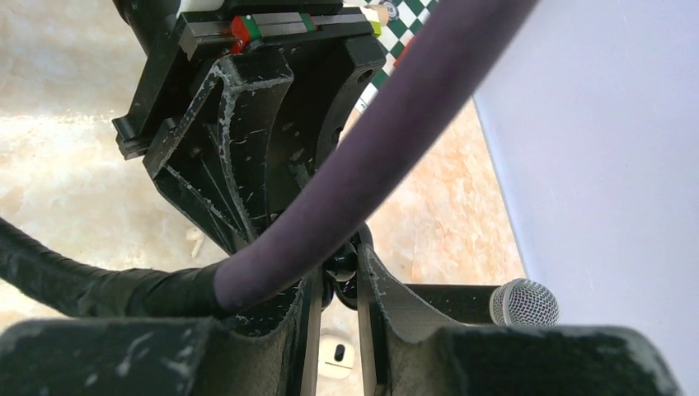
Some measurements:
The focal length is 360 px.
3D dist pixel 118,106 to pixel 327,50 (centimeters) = 32.6
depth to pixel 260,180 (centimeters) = 14.0
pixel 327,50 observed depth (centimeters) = 13.2
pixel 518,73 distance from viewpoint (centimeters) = 61.5
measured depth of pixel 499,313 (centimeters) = 30.3
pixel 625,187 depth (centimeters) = 52.0
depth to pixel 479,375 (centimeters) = 3.1
